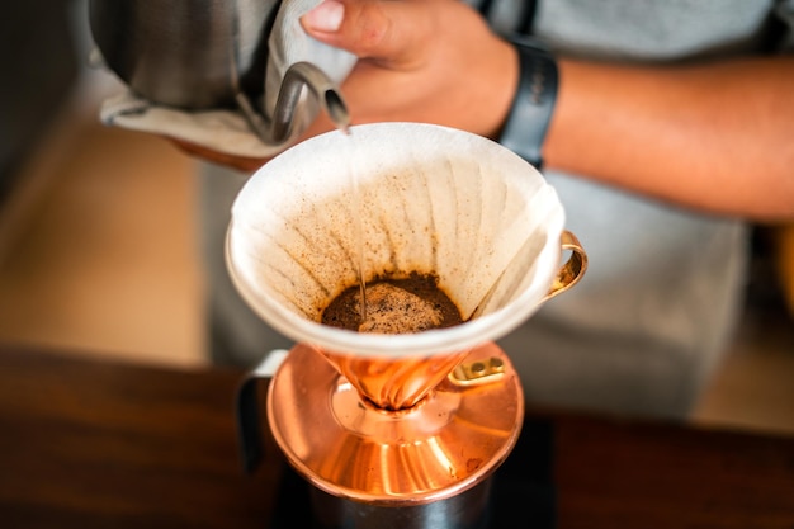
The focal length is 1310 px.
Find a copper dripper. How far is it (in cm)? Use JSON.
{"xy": [398, 378], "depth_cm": 47.0}
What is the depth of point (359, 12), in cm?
53.1
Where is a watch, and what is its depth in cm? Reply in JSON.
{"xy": [532, 100], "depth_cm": 63.1}
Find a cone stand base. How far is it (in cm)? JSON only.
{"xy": [395, 437], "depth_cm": 50.3}
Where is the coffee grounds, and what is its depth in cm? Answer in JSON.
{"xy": [395, 307], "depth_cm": 49.9}
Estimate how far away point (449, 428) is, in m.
0.51
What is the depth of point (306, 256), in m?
0.49
